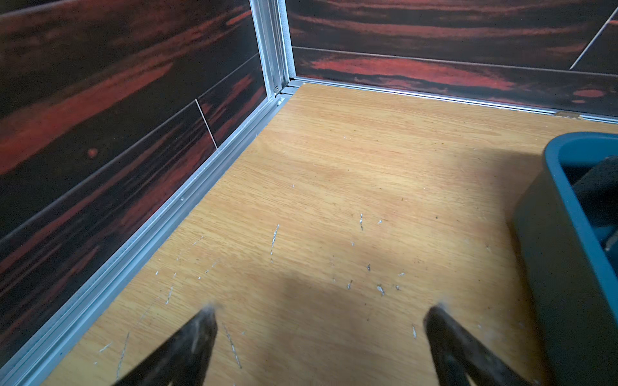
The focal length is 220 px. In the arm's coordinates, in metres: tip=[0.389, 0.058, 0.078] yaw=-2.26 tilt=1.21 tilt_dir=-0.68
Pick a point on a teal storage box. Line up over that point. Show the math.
Teal storage box: at (569, 270)
Going straight down, the gripper lands at: (317, 348)
Offset right in the picture ≈ 0.157 m
Offset up in the picture ≈ 0.030 m
Picture right, in the arm's axes = (cos(yaw), sin(yaw)) = (cos(-2.26), sin(-2.26)) = (-0.636, -0.772)
Picture up, in the arm's axes = (-sin(yaw), cos(yaw)) = (0.772, -0.636)
Move = offset right * picture right + offset up * picture up = 0.157 * (-0.636, -0.772) + 0.030 * (0.772, -0.636) = (-0.077, -0.140) m
New position = tip + move = (0.389, 0.058) + (-0.077, -0.140) = (0.312, -0.082) m
Length of the move = sqrt((-0.077)^2 + (-0.140)^2) = 0.160 m
Lined up to begin with (within 0.02 m)? 0.160 >= 0.02, so no
